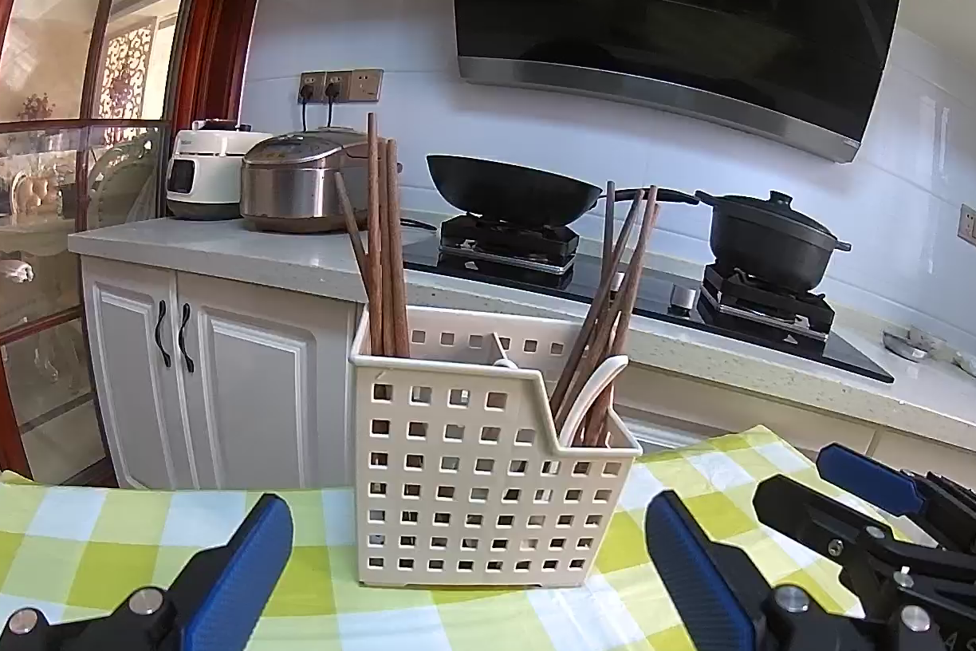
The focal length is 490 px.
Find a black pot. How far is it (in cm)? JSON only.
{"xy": [770, 241], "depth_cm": 63.6}
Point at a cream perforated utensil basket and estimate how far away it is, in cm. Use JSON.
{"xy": [469, 490], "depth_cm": 24.1}
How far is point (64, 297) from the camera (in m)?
0.960
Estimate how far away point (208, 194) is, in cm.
97.7
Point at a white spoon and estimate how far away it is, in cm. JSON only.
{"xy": [615, 364], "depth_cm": 26.5}
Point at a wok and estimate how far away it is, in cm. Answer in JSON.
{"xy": [495, 191], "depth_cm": 72.1}
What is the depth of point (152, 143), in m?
1.121
